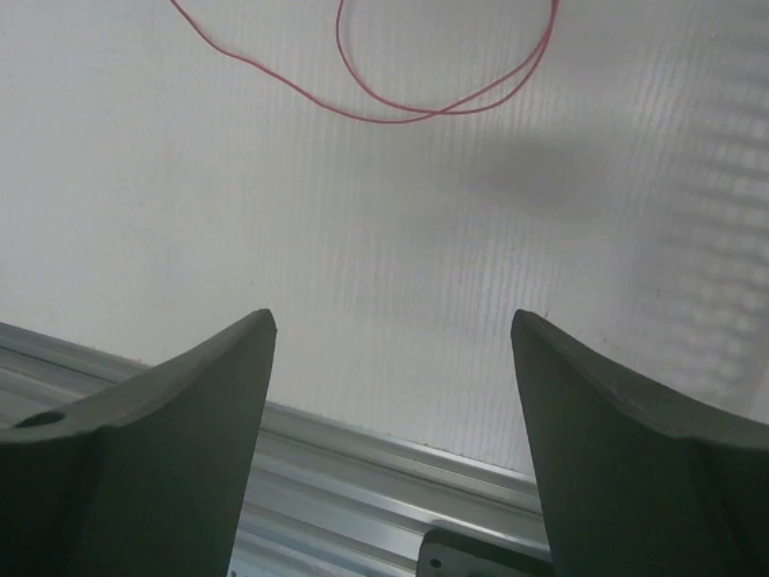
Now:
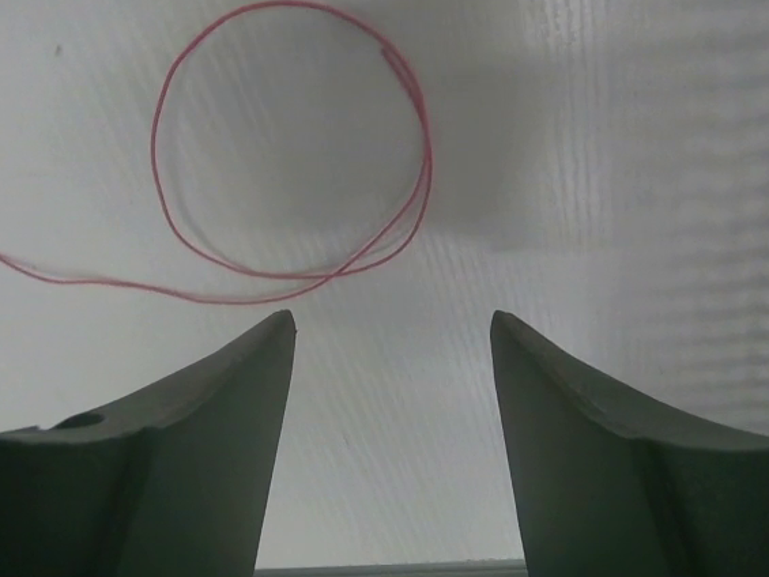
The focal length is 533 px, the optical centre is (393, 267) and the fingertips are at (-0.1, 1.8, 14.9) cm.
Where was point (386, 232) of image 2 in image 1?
[495, 86]
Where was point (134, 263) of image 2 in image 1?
[288, 57]
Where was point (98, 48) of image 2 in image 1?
out of view
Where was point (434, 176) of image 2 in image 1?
[547, 51]
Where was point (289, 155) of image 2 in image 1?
[445, 5]
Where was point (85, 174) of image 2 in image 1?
out of view
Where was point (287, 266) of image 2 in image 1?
[402, 96]
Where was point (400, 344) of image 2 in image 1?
[453, 211]
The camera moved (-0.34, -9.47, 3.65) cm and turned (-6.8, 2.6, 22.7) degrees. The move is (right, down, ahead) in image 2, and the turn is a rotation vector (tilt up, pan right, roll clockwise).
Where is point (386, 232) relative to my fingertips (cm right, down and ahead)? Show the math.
In image 1: (495, 86)
Lens distortion: small
Corrected for the turn = (495, 86) rotated by (6.8, -2.6, -22.7) degrees = (381, -8)
Parallax in y = -8 - 232 = -240 px
Pixels from centre = -8 - 267 = -275 px
Depth = (focal length × move down - pixels from centre × move ahead) / parallax = (533 × (-9.47) - (-275) × 3.65) / (-240) = (-5047.51 - (-1003.75)) / (-240) = -4043.76 / (-240) = 16.8 cm
Right of the camera = (x - centre x) × depth / focal length = (386 - 393) × 16.8 / 533 = -0.2 cm
Down from the camera = (y - centre y) × depth / focal length = (232 - 267) × 16.8 / 533 = -1.1 cm
From the fingertips = (right, down, depth) - fingertips = (-0.2, -1.1, 16.8) - (-0.1, 1.8, 14.9) = (-0.1, -2.9, 1.9) cm
Would the fingertips close on that exact spot? no
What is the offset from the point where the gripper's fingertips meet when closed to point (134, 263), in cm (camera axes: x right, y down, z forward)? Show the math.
In image 1: (288, 57)
Lens distortion: small
Corrected for the turn = (288, 57) rotated by (6.8, -2.6, -22.7) degrees = (166, 45)
Parallax in y = 45 - 263 = -218 px
Pixels from centre = 45 - 267 = -222 px
Depth = (focal length × move down - pixels from centre × move ahead) / parallax = (533 × (-9.47) - (-222) × 3.65) / (-218) = (-5047.51 - (-810.3)) / (-218) = -4237.21 / (-218) = 19.4 cm
Right of the camera = (x - centre x) × depth / focal length = (134 - 393) × 19.4 / 533 = -9.4 cm
Down from the camera = (y - centre y) × depth / focal length = (263 - 267) × 19.4 / 533 = -0.1 cm
From the fingertips = (right, down, depth) - fingertips = (-9.4, -0.1, 19.4) - (-0.1, 1.8, 14.9) = (-9.3, -1.9, 4.5) cm
Would the fingertips close on that exact spot? no
